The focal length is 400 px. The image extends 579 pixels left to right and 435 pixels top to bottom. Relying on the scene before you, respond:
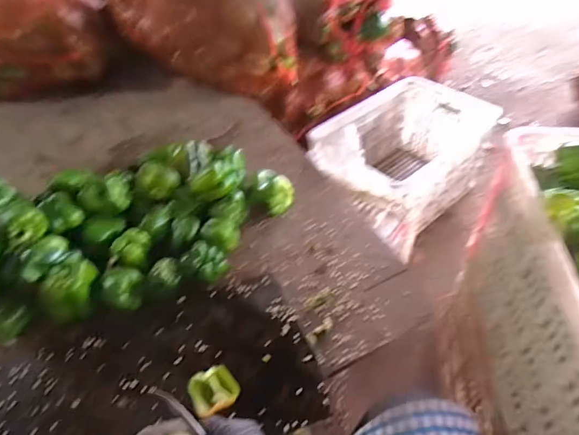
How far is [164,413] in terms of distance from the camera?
22.28 inches

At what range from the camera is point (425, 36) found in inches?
66.34

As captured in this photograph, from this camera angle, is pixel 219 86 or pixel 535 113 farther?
pixel 535 113

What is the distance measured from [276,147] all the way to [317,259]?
375 mm

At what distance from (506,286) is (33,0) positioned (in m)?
1.605

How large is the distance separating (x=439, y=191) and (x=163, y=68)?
0.923m

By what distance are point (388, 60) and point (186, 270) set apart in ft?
3.903

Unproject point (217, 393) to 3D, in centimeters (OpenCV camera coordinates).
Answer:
(-9.9, 24.2, 55.5)

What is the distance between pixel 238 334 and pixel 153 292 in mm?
174

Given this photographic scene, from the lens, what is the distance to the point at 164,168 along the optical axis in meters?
0.807

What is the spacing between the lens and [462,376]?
762 mm

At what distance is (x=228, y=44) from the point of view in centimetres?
109.7

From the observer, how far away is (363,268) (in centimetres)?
73.2

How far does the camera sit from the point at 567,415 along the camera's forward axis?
1.481 feet

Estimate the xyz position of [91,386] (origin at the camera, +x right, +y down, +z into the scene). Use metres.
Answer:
(-0.292, 0.248, 0.603)

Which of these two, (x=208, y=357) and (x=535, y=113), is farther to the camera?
(x=535, y=113)

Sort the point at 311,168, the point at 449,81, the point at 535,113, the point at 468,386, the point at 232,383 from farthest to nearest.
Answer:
the point at 449,81, the point at 535,113, the point at 311,168, the point at 468,386, the point at 232,383

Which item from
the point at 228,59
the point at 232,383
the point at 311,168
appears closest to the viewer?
the point at 232,383

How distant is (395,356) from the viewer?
35.93 inches

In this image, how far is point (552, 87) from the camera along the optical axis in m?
1.617

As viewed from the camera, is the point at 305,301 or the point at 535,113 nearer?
the point at 305,301

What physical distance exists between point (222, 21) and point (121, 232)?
2.101ft

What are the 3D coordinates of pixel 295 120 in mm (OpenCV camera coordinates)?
(19, -309, 1279)
